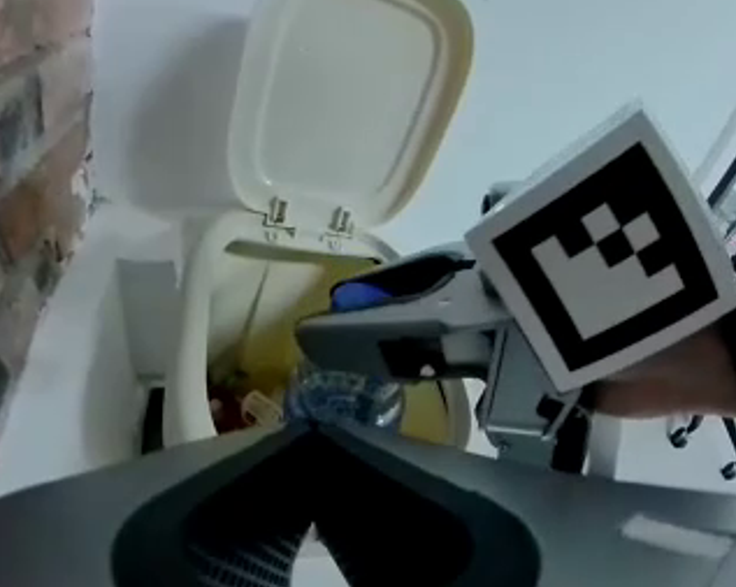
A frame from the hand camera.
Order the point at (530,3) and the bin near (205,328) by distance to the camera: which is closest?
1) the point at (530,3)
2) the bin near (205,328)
2

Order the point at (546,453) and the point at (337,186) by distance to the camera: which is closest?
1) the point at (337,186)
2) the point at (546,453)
2

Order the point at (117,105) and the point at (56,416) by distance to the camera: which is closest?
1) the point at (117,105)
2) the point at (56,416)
2

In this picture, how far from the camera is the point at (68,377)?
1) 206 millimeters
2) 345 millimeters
1

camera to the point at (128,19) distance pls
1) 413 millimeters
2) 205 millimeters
2

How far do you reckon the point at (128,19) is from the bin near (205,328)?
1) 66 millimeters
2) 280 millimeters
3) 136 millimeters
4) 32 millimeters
2

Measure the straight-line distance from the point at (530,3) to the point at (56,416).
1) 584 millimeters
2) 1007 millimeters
1

